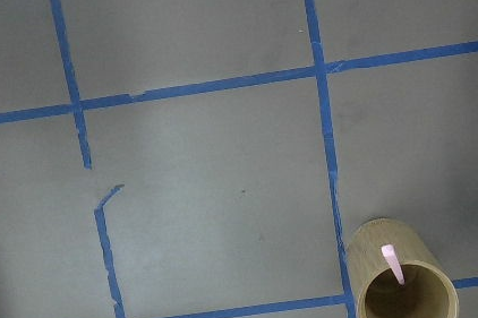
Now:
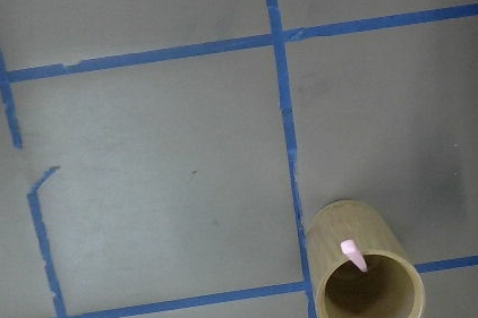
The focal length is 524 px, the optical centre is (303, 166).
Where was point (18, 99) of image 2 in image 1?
[89, 124]
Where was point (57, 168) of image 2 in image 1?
[121, 186]
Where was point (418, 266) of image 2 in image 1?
[452, 280]
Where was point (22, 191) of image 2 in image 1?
[90, 207]
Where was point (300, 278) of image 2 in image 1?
[341, 292]
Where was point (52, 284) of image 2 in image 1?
[114, 293]
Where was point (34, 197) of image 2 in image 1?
[100, 212]
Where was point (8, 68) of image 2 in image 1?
[82, 97]
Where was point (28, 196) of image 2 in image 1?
[95, 211]
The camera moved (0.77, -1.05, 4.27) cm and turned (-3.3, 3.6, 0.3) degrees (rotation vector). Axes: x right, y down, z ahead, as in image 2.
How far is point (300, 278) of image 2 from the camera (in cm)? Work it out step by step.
Same point in image 1: (341, 292)
Lens distortion: small
Without the rotation = (341, 292) rotated by (3.3, -3.6, -0.3) degrees = (308, 260)
Disparity in y = 260 − 278 = -18 px
Pixels from centre = 260 − 166 = 94 px
Depth = (focal length × move down − pixels from centre × move ahead) ÷ disparity = (524 × (-1.05) − 94 × 4.27) ÷ (-18) = (-550.2 − 401.38) ÷ (-18) = -951.58 ÷ (-18) = 52.9 cm
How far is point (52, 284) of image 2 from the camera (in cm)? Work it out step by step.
Same point in image 1: (114, 293)
Lens distortion: small
Without the rotation = (114, 293) rotated by (3.3, -3.6, -0.3) degrees = (79, 265)
Disparity in x = 79 − 52 = 27 px
Pixels from centre = 79 − 303 = -224 px
Depth = (focal length × move right − pixels from centre × move ahead) ÷ disparity = (524 × 0.77 − (-224) × 4.27) ÷ 27 = (403.48 − (-956.48)) ÷ 27 = 1359.96 ÷ 27 = 50.4 cm
